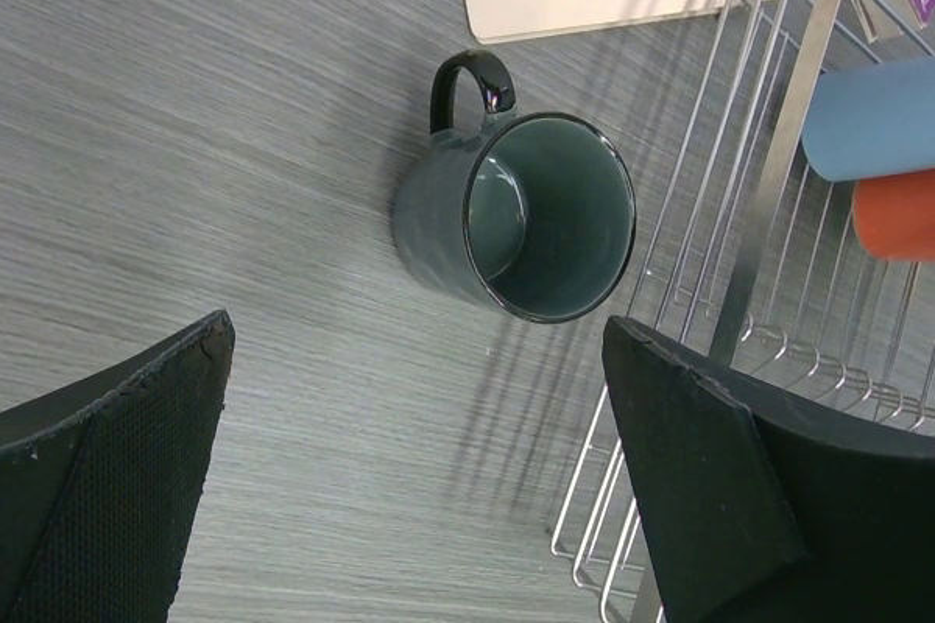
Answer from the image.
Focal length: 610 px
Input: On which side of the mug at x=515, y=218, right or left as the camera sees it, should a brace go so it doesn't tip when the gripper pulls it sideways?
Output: left
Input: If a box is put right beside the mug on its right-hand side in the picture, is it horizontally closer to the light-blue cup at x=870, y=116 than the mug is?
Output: yes
